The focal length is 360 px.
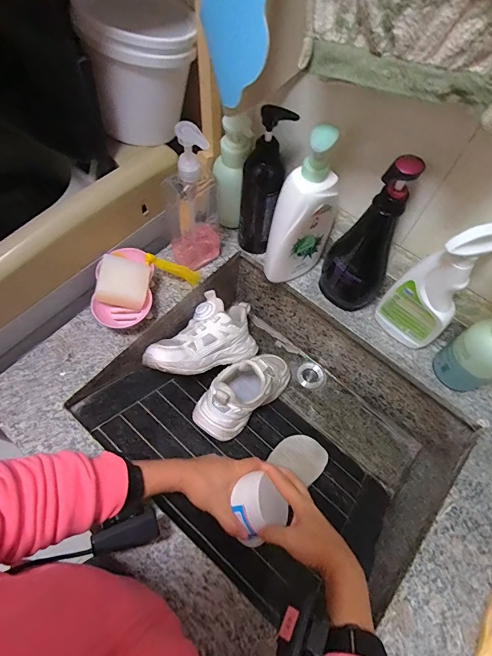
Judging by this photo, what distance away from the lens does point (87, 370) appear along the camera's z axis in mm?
576

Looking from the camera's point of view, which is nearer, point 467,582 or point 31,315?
point 467,582

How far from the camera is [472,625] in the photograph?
0.451 metres

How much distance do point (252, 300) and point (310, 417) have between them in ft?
0.928

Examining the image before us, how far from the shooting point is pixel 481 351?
19.97 inches

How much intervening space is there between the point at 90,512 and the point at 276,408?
0.439 meters

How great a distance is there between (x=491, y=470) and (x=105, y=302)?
63.8 cm

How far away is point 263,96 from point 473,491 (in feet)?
2.083

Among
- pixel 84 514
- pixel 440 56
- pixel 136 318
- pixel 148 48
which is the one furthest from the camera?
pixel 136 318

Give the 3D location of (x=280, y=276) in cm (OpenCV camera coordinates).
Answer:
(6.1, -9.2, 64.6)

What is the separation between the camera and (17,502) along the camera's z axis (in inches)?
13.10

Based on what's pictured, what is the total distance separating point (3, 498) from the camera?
1.056ft

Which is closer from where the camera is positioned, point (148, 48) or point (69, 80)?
point (148, 48)

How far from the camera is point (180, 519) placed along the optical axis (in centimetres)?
49.9

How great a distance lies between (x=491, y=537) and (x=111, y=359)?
1.990 ft

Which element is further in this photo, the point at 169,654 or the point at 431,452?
the point at 431,452

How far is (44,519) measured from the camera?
0.349 metres

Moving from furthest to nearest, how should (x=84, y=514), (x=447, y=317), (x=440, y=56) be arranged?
(x=447, y=317), (x=84, y=514), (x=440, y=56)

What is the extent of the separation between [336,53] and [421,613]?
639mm

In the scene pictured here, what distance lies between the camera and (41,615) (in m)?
0.240

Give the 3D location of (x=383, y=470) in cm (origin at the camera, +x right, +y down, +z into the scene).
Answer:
(27.4, 28.4, 72.5)

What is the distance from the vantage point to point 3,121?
80.0 cm

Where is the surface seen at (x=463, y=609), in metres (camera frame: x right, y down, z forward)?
(0.273, 0.354, 0.458)
